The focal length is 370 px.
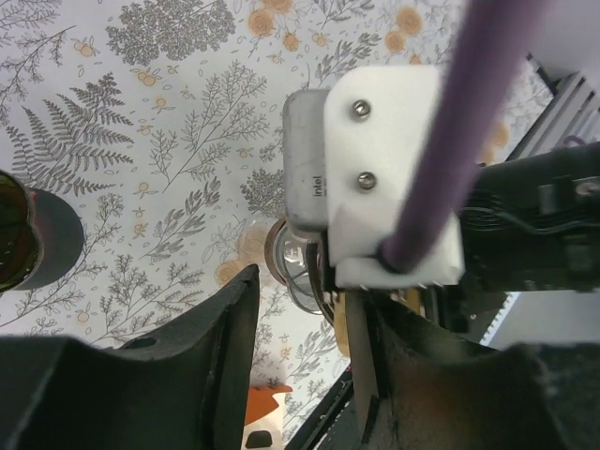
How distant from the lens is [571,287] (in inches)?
5.38

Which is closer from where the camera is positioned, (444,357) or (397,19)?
(444,357)

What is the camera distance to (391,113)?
0.306ft

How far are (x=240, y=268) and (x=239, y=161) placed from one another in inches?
4.53

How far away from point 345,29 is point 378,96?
1.352ft

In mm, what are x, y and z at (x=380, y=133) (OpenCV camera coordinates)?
(19, -23, 92)

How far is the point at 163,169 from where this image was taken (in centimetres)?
37.1

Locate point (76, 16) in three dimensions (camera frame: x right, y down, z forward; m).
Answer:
(-0.220, -0.201, 0.349)

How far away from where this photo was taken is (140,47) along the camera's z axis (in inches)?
14.46

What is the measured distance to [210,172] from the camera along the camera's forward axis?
0.387 m

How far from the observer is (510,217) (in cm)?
13.6

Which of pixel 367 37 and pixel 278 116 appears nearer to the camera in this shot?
pixel 278 116

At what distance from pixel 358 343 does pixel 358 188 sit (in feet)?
0.158

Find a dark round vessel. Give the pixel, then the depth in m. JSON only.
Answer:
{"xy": [37, 235], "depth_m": 0.218}

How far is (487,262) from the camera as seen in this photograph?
5.65 inches

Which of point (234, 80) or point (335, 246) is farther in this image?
point (234, 80)

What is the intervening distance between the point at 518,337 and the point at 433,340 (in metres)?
0.546

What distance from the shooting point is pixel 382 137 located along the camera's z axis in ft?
0.301
